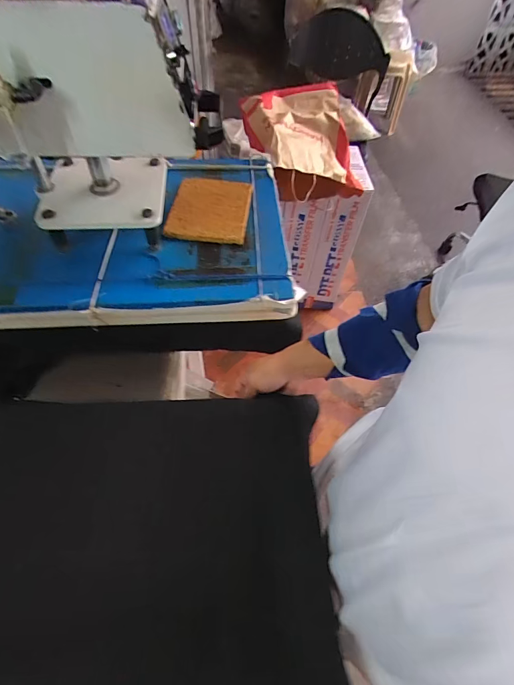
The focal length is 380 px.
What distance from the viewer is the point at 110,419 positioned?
539 millimetres

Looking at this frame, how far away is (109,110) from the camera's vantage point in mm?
464

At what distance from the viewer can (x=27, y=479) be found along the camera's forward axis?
0.491m

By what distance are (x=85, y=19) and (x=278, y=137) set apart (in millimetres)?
838

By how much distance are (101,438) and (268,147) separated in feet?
3.407

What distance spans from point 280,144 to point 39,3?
2.755ft

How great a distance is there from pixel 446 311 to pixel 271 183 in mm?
611

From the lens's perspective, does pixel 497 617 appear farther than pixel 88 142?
No

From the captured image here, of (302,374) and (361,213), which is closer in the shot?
(302,374)

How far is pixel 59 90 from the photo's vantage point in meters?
0.441

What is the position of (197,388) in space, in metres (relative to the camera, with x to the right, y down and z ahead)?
(-0.183, 0.140, 1.164)

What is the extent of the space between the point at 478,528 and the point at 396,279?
2102mm

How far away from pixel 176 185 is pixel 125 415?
19.34 inches

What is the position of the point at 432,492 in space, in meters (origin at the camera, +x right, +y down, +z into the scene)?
(0.116, 0.099, 0.252)

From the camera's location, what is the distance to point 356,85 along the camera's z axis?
2.171 meters

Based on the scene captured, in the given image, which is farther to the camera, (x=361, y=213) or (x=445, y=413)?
(x=361, y=213)

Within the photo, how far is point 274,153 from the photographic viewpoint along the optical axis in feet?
3.827

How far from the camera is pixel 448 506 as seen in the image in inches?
9.33

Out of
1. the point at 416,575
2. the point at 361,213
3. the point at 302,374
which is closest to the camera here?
the point at 416,575

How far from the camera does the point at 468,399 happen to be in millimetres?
222

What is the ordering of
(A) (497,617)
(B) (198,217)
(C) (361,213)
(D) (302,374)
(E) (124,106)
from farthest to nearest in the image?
1. (C) (361,213)
2. (B) (198,217)
3. (D) (302,374)
4. (E) (124,106)
5. (A) (497,617)

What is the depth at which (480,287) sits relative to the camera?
24.0cm

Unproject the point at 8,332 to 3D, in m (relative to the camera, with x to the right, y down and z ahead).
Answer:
(-0.405, -0.017, 0.620)
